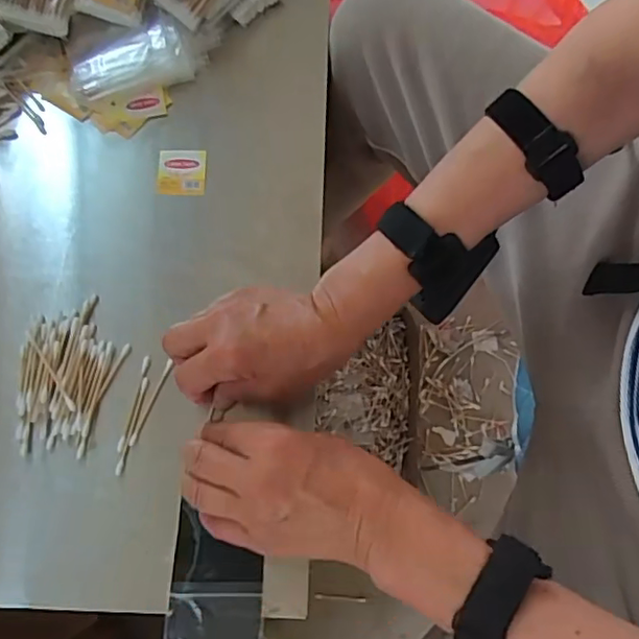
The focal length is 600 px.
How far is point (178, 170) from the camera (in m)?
0.501
